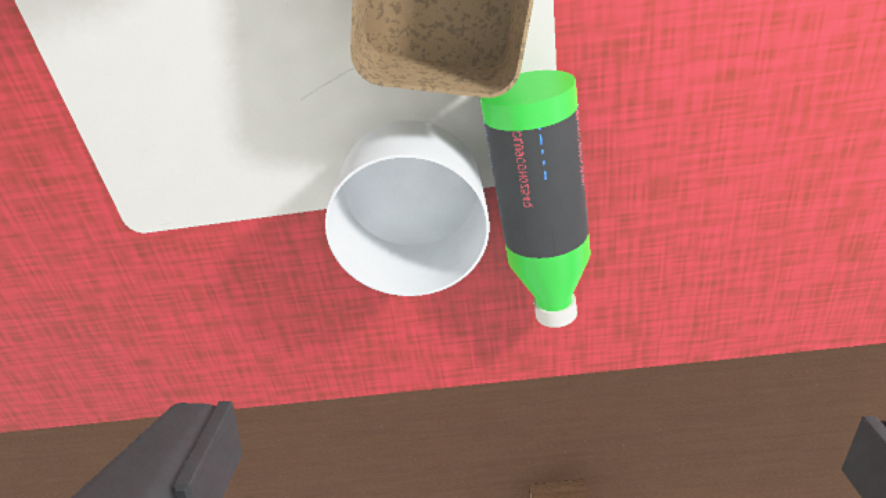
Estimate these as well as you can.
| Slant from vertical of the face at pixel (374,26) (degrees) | 90° |
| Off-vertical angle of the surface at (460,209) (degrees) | 90° |
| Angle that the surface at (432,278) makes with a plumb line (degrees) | 1° |
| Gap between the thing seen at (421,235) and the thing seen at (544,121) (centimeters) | 0.8 cm |
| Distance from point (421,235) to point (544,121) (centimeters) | 13.9 cm |
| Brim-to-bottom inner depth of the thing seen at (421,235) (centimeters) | 5.7 cm |
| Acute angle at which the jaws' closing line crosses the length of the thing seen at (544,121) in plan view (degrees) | 79° |
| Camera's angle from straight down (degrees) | 33° |
